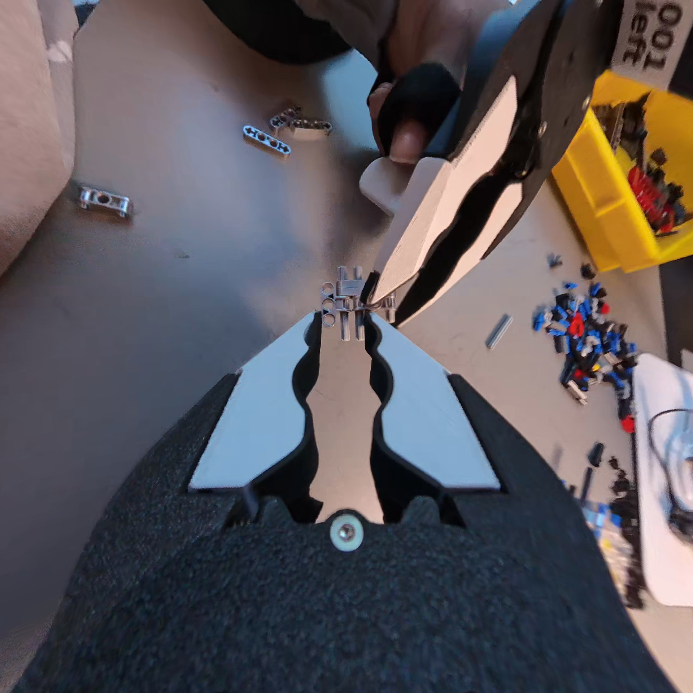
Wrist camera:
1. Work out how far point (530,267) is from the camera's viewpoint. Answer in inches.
~11 inches
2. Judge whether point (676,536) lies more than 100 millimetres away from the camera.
yep
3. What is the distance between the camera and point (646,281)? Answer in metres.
~0.35 metres
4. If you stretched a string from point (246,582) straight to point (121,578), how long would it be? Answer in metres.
~0.02 metres
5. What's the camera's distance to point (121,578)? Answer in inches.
~2 inches
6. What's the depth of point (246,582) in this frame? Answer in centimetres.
~5 centimetres
